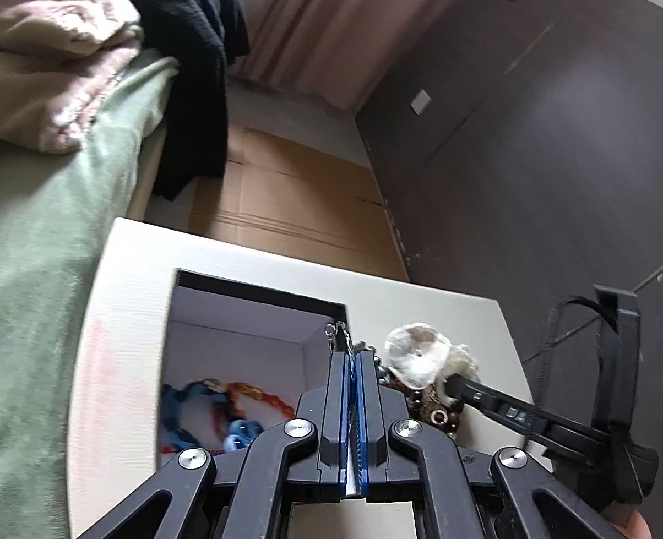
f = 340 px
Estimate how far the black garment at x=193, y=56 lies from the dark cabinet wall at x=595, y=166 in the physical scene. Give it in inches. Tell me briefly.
Estimated: 33.8 in.

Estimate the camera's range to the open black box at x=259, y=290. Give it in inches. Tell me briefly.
Looks like 7.4 in.

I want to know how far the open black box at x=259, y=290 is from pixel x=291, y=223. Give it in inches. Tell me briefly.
Around 32.1 in.

